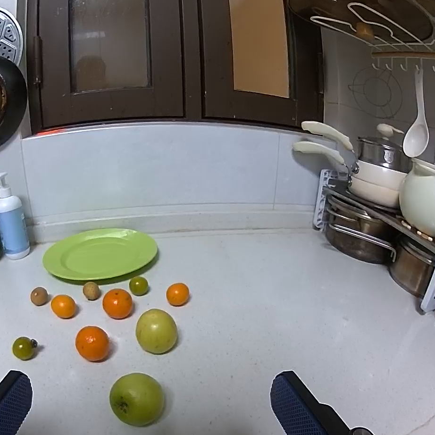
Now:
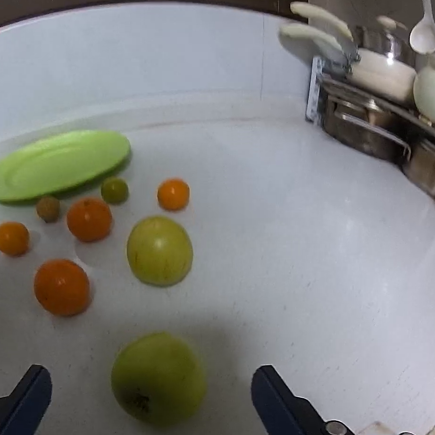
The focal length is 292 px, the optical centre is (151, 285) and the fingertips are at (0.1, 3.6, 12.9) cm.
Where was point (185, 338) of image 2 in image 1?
[161, 385]
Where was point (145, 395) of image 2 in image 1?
[125, 402]
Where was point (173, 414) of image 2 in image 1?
[140, 417]
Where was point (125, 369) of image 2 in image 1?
[117, 387]
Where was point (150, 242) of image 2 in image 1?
[149, 325]
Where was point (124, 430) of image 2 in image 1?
[113, 426]
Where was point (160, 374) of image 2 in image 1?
[134, 391]
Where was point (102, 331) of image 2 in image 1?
[112, 373]
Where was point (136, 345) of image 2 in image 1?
[126, 376]
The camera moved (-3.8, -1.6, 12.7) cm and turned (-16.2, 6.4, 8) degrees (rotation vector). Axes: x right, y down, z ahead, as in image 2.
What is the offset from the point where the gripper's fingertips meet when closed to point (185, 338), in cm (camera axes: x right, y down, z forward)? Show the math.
In image 1: (161, 385)
Lens distortion: small
Without the rotation = (161, 385) rotated by (16.2, -6.4, -8) degrees = (136, 299)
Shift in x = 136 - 185 = -49 px
Pixels from centre = 136 - 151 = -15 px
Depth = (focal length * move right - pixels from centre * move ahead) / shift = (292 * (-3.8) - (-15) * 12.7) / (-49) = (-1109.6 - (-190.5)) / (-49) = -919.1 / (-49) = 18.8 cm
Right of the camera = (x - centre x) * depth / focal length = (185 - 151) * 18.8 / 292 = 2.2 cm
Down from the camera = (y - centre y) * depth / focal length = (338 - 285) * 18.8 / 292 = 3.4 cm
From the fingertips = (right, down, depth) - fingertips = (2.2, 3.4, 18.8) - (0.1, 3.6, 12.9) = (2.1, -0.2, 5.9) cm
Between the fingers? no
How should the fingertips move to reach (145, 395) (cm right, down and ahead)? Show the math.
In image 1: (125, 402)
Lens distortion: too large to triangulate
Depth: about 12.9 cm
Right of the camera: about -0.3 cm
Down from the camera: about 5.1 cm
From the fingertips = (right, down, depth) - fingertips = (-0.3, 5.1, 12.9) - (0.1, 3.6, 12.9) = (-0.4, 1.5, 0.0) cm
Between the fingers? maybe
